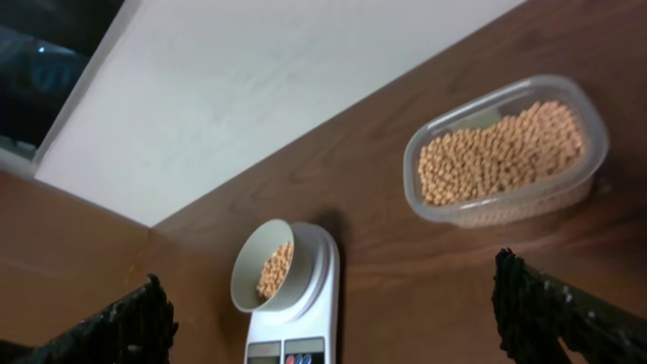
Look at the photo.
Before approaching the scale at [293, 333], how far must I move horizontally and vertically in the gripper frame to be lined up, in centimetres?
Shift 3.4 centimetres left and 26.5 centimetres down.
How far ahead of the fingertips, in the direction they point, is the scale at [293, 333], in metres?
0.215 metres from the fingertips.
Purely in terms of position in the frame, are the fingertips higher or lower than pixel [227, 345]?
The fingertips are higher in the frame.
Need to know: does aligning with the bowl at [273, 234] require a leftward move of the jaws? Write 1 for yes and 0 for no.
1
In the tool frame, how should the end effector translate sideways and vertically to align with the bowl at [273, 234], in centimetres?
Go 6.7 centimetres left and 18.5 centimetres down.
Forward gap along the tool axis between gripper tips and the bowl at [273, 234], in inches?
12.3 inches more.
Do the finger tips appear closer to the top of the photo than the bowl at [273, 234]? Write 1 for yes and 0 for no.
0.
